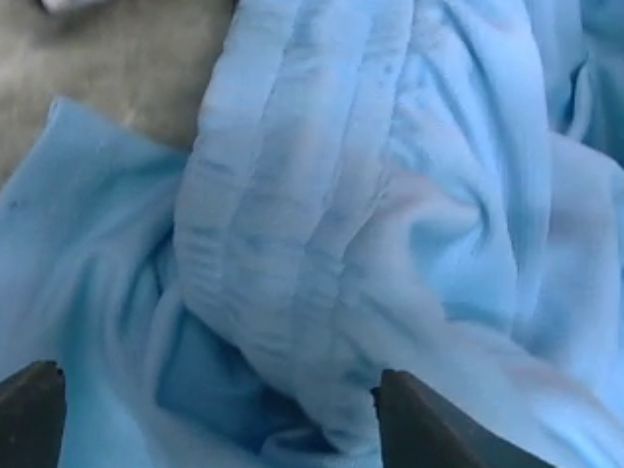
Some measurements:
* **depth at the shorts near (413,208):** 18 cm
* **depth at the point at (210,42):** 23 cm
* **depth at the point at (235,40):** 20 cm
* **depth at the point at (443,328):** 17 cm
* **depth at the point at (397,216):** 17 cm
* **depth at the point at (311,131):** 18 cm
